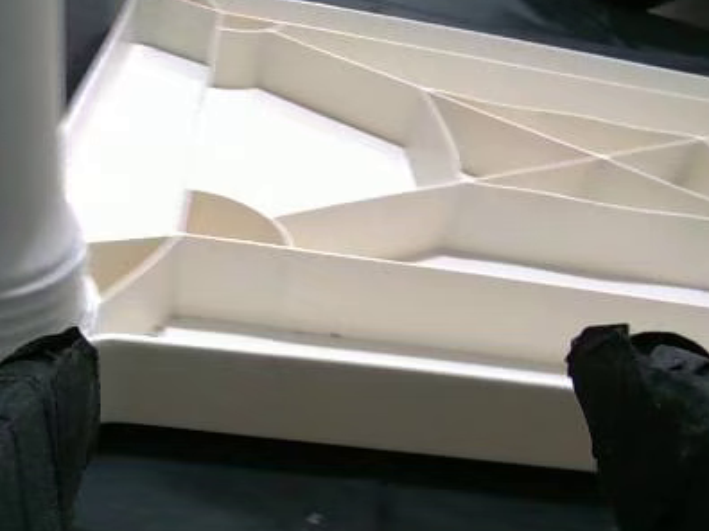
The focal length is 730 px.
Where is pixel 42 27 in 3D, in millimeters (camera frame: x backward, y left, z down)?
(-129, 58, -44)

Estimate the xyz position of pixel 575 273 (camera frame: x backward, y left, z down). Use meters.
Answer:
(-0.265, -0.077, 0.003)

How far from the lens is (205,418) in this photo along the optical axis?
18.1cm

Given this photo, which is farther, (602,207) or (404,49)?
(404,49)

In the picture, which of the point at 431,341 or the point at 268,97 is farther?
the point at 268,97

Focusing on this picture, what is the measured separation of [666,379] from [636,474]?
0.012 meters

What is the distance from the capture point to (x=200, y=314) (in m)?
0.208

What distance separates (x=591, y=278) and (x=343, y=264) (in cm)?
10.4

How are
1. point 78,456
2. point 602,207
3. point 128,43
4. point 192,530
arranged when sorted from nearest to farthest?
1. point 78,456
2. point 192,530
3. point 602,207
4. point 128,43

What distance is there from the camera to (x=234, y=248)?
20.6 cm

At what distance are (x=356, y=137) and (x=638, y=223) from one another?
0.138 m

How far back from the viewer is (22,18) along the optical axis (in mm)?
124

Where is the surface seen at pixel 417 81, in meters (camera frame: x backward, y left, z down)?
(-0.389, -0.032, -0.096)

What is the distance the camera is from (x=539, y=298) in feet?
0.684

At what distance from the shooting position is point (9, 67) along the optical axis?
12.6cm

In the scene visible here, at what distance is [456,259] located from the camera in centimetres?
27.7

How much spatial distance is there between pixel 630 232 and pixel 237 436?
0.158 meters

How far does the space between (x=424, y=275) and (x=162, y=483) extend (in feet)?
0.303

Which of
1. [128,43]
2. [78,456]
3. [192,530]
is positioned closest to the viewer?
[78,456]

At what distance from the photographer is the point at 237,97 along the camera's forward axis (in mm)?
357

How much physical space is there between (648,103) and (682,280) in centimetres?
17.2

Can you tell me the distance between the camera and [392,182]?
319 millimetres
